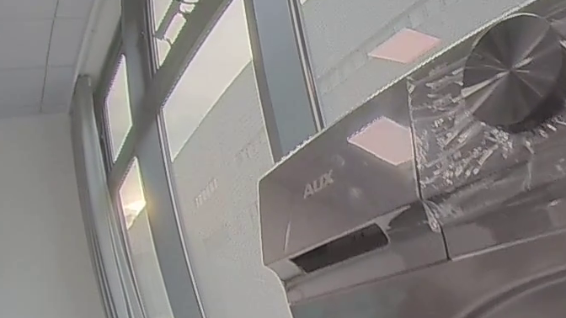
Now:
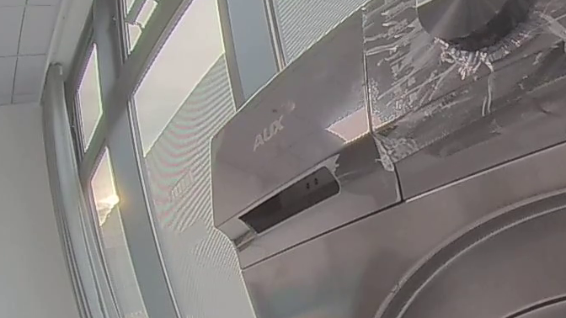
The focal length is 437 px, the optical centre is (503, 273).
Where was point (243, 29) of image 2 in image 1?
[271, 41]
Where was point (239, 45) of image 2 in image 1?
[267, 56]
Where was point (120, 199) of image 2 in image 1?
[147, 205]
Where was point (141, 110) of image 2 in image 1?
[169, 121]
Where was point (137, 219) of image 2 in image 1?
[165, 226]
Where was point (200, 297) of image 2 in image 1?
[228, 306]
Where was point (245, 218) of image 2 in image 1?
[296, 260]
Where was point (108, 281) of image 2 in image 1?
[135, 287]
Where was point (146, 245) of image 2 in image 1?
[174, 254]
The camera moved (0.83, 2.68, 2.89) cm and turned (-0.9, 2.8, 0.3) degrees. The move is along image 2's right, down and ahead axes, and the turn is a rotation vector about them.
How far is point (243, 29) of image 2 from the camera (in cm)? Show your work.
Same point in image 1: (271, 41)
Lens distortion: too large to triangulate
Depth ≈ 111.4 cm
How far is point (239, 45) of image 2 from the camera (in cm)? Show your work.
Same point in image 1: (267, 56)
Lens distortion: too large to triangulate
Depth ≈ 110.4 cm
